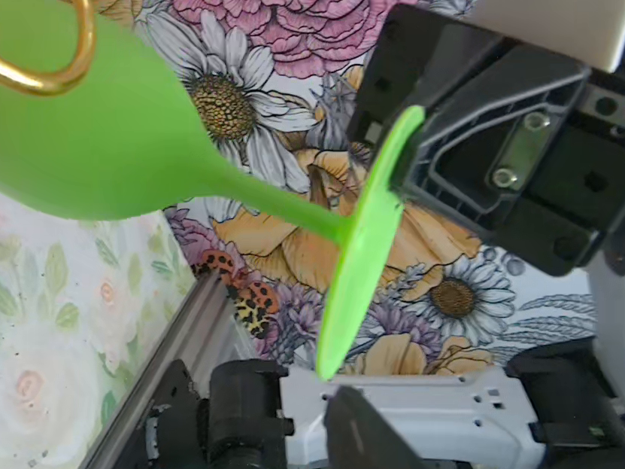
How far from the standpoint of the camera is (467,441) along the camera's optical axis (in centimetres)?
50.7

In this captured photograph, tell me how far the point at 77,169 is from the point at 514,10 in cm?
17.4

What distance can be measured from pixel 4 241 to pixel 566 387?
476 millimetres

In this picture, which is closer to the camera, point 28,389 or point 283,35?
point 28,389

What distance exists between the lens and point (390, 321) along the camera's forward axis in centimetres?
83.7

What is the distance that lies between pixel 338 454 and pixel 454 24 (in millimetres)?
163

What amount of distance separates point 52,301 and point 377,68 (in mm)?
372

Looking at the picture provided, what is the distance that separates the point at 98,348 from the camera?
1.644 feet

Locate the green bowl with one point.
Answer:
(68, 135)

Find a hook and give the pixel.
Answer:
(86, 28)

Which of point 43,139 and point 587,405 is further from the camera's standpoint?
point 587,405

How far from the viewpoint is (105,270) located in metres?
0.548

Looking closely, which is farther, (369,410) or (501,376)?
(501,376)

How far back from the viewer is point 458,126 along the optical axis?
0.171m

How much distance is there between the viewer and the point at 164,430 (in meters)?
0.512

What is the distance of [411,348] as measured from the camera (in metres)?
0.852

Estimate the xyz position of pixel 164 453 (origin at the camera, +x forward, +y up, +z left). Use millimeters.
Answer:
(509, -195, 145)

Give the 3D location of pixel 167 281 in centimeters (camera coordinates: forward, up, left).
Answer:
(67.2, -6.0, 19.2)

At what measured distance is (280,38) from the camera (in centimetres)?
70.2
